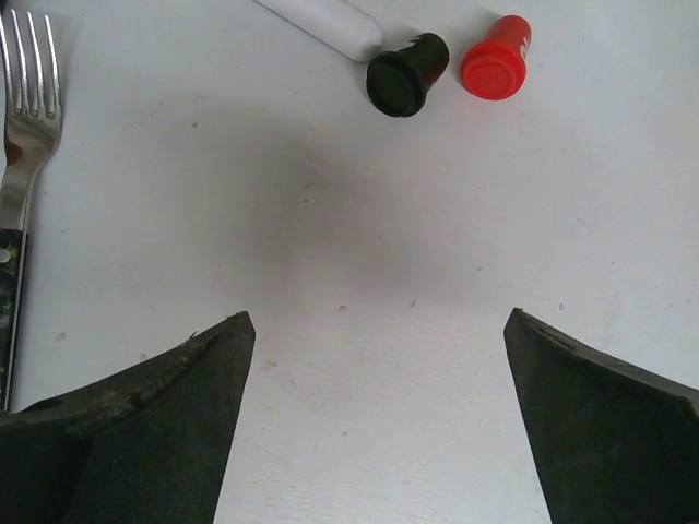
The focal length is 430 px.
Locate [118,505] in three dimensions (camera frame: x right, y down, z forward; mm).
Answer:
(-38, 39, 69)

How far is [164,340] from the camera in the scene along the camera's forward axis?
20.9 centimetres

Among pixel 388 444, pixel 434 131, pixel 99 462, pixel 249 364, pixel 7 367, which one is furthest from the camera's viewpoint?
pixel 434 131

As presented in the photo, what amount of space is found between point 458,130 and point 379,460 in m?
0.192

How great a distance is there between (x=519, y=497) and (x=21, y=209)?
296 millimetres

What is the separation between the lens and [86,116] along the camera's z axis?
0.212 meters

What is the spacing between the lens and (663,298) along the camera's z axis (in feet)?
0.890

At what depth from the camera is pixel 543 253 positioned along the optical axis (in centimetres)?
25.7

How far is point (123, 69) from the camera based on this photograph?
21.8 centimetres

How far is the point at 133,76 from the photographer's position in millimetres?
219

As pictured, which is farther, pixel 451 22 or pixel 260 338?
pixel 451 22

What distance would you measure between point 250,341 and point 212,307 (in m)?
0.081

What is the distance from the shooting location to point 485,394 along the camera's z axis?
0.788 ft

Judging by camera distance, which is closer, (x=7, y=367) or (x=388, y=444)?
(x=7, y=367)

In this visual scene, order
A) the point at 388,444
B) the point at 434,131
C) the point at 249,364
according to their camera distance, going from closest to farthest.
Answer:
the point at 249,364 → the point at 388,444 → the point at 434,131

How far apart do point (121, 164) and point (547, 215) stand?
0.792 feet

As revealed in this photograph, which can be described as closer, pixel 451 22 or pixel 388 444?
pixel 388 444

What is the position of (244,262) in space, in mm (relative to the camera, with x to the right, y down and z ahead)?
(-55, -1, 221)

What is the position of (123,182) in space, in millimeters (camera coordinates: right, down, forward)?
(-114, -41, 213)

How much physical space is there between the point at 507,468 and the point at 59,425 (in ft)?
0.790

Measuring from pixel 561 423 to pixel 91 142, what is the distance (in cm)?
23.3

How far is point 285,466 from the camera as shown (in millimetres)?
214

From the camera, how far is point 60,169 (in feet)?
0.680
